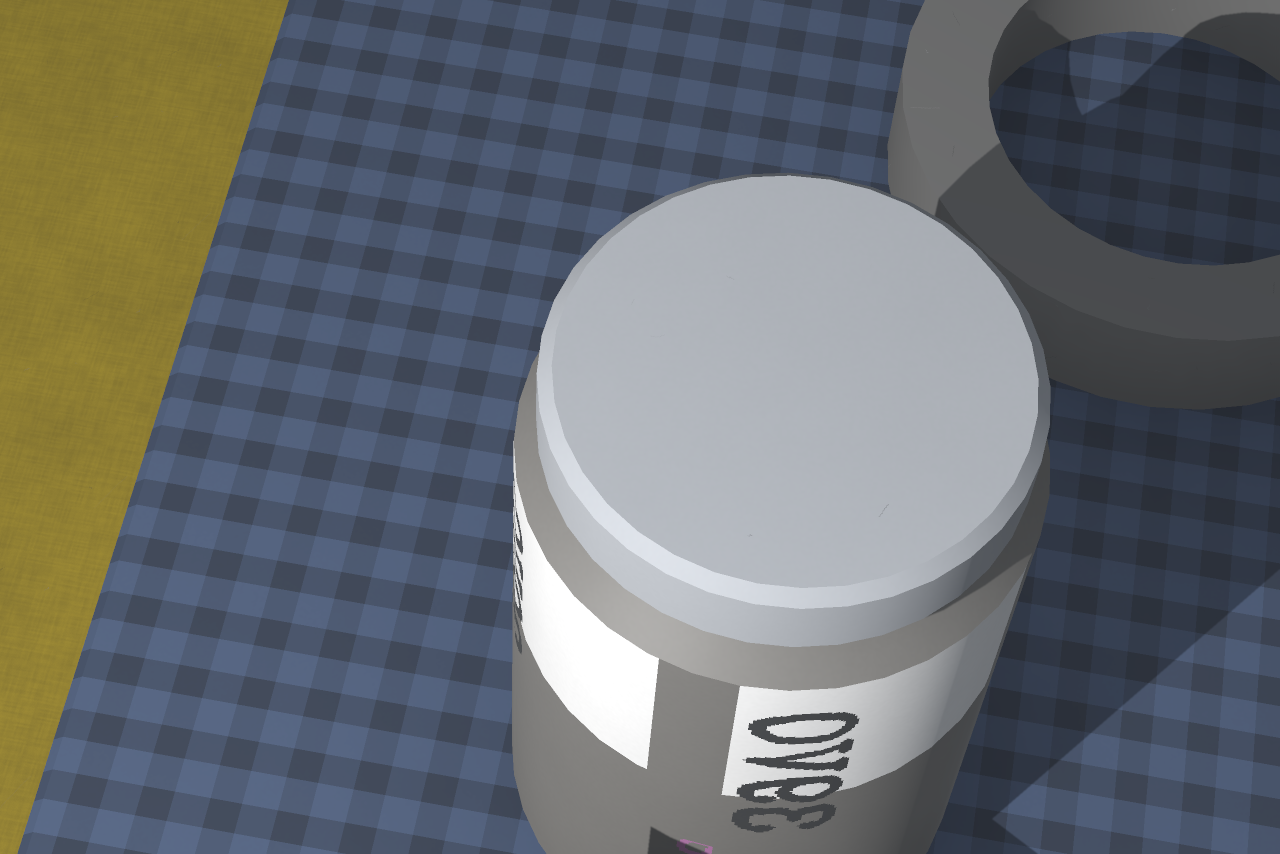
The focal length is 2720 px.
1. Looking at this photo, what's the depth of the jar at pixel column 768, row 523? Use a full sentence.
The jar at pixel column 768, row 523 sits 0.358 m from the camera.
2. Does the gap between the lens and point column 795, row 485 exceed 0.8 m?
Nope.
3. The jar at pixel column 768, row 523 to point column 891, row 601, how far? Use a full sentence.
Going straight from the jar at pixel column 768, row 523 to point column 891, row 601 covers 0.019 m.
4. Say which is more distant from the camera: point column 747, row 845 or point column 891, row 601. Use a full sentence.
Seen from the camera, of point column 747, row 845 and point column 891, row 601 the further one is point column 747, row 845.
